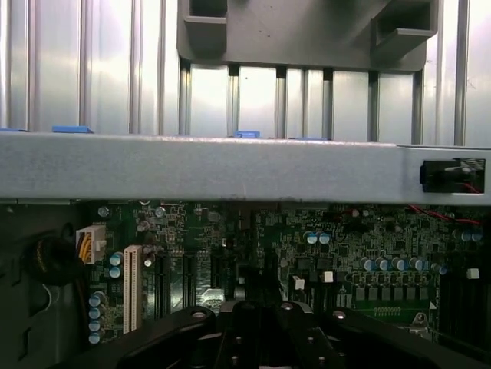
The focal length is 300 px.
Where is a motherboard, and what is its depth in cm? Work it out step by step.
Position in the image: (372, 259)
Edges: (88, 273), (448, 262)
Apparent size = √((448 - 88)² + (273 - 262)²) = 360 px
True size ≈ 28.0 cm
Distance = focal length × true size / apparent size = 300 × 28.0 / 360 = 23.3 cm
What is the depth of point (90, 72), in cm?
23.9
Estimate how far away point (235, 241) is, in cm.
23.0
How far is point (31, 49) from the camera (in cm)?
23.6
